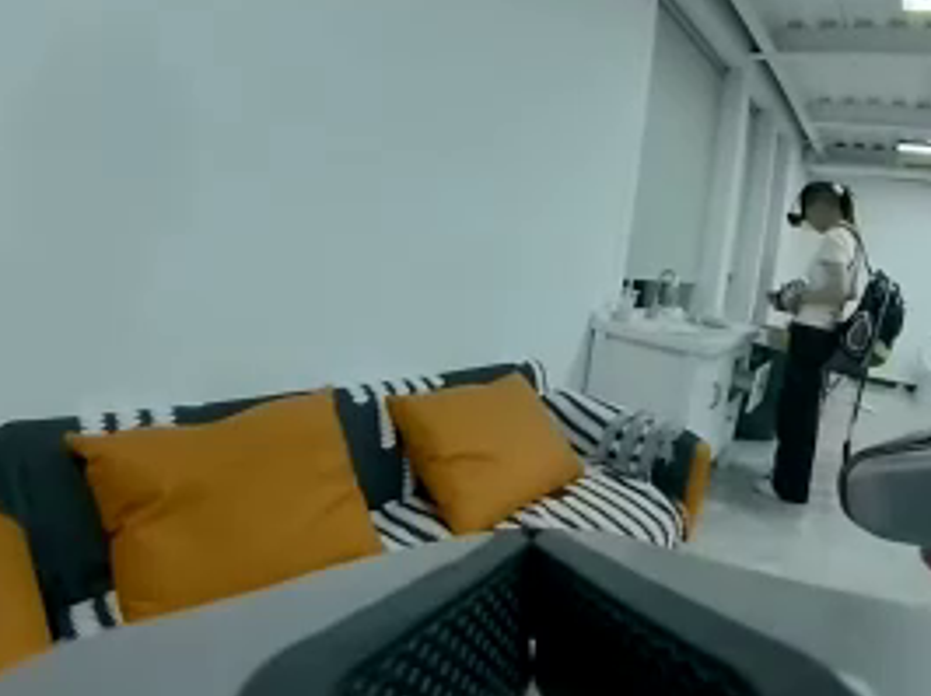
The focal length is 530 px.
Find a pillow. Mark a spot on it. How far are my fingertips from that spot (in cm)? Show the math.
Where the fingertips would meet: pixel (583, 527), depth ≈ 11.0 cm
Pillow: pixel (484, 449), depth ≈ 123.4 cm
Forward = object depth - fingertip depth = 123.4 - 11.0 = 112.4 cm
Right of the fingertips ≈ -15.8 cm
Down from the fingertips ≈ 34.5 cm
Distance = sqrt(forward^2 + right^2 + down^2) = sqrt(112.4^2 + (-15.8)^2 + 34.5^2) = 118.6 cm
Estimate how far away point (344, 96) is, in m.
1.127
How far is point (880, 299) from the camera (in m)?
2.087
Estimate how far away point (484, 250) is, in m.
1.579
